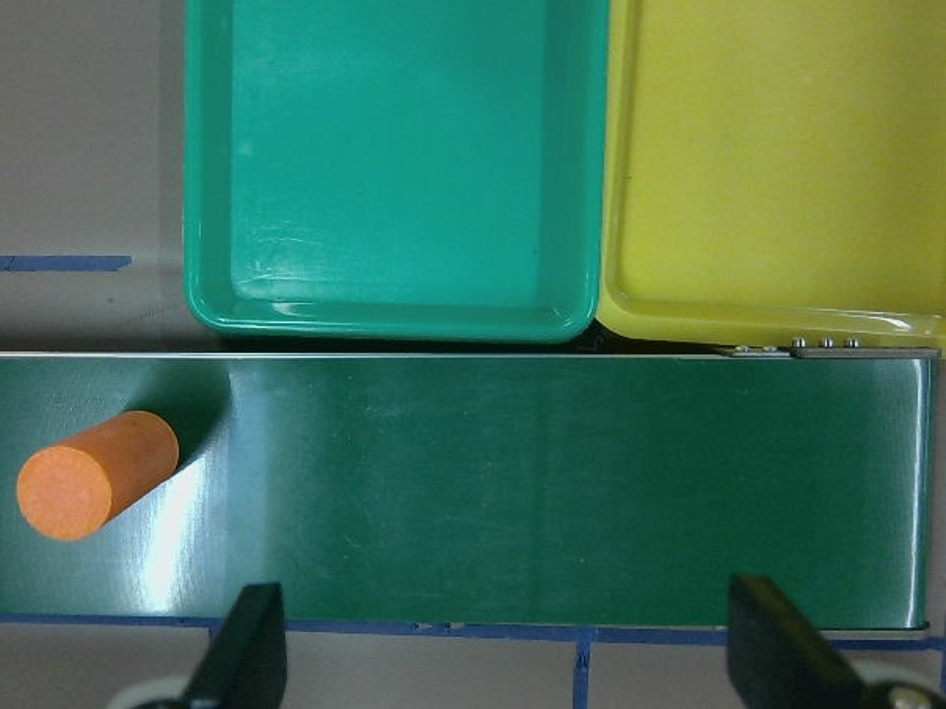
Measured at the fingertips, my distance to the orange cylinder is 9.7 in.
